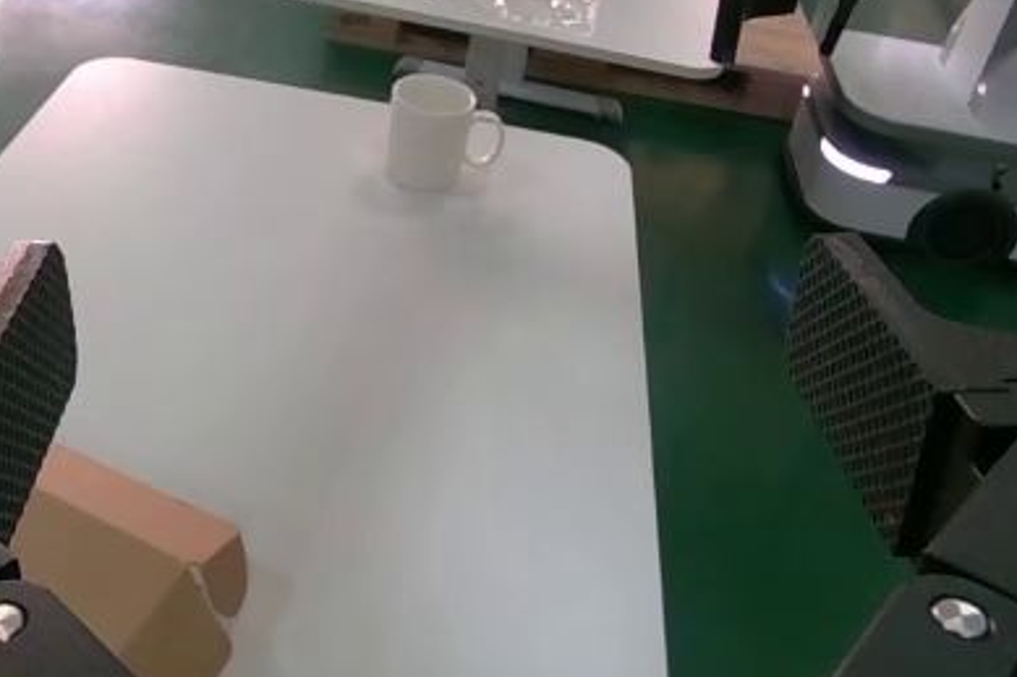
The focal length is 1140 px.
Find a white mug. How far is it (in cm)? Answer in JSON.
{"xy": [432, 129], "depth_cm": 84.9}
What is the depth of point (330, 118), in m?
0.961
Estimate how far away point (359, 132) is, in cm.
94.9
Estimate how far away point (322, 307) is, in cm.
77.2
